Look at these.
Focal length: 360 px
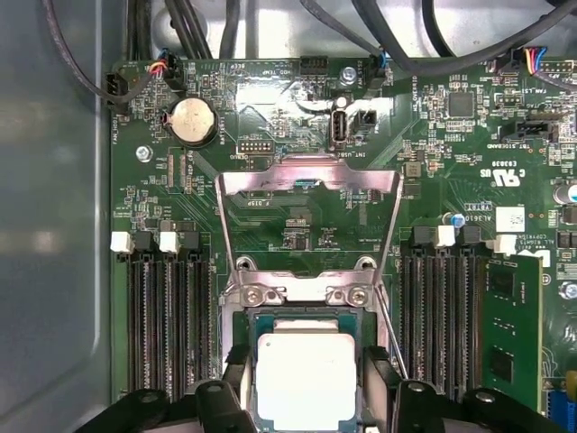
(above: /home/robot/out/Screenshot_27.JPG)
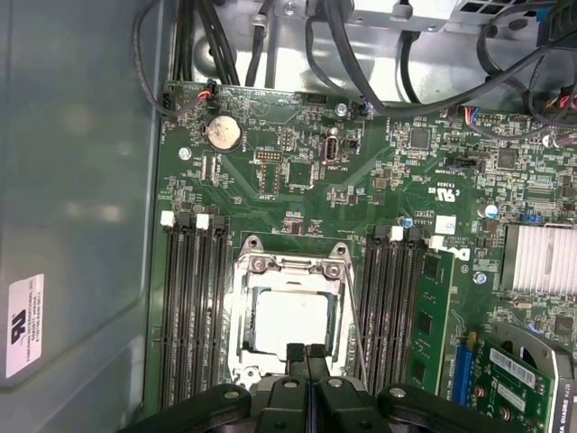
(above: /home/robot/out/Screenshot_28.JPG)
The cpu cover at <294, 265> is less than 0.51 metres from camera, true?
yes
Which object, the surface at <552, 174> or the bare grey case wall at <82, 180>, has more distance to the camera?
It's the surface at <552, 174>.
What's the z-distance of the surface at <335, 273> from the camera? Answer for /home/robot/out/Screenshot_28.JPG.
Its depth is about 0.222 metres.
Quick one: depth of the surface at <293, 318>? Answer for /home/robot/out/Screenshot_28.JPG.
About 0.221 metres.
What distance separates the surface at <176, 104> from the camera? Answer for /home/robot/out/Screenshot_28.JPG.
It's 0.219 metres away.
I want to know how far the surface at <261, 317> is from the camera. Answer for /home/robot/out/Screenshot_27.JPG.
It's about 0.159 metres away.
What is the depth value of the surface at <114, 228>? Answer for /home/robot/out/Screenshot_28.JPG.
It's about 0.176 metres away.
